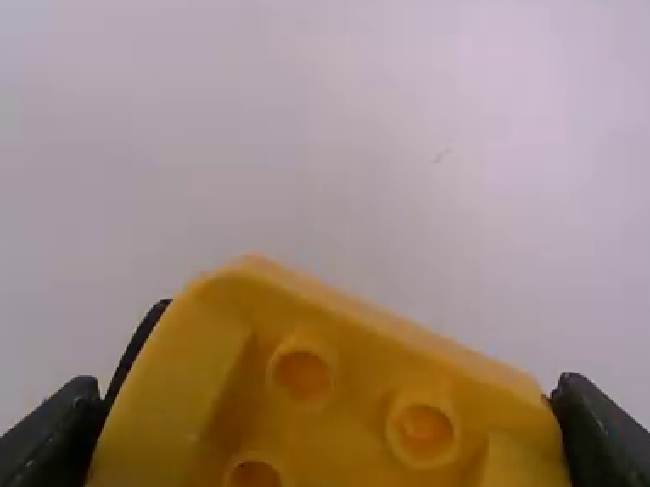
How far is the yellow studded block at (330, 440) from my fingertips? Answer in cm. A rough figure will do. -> ~1 cm
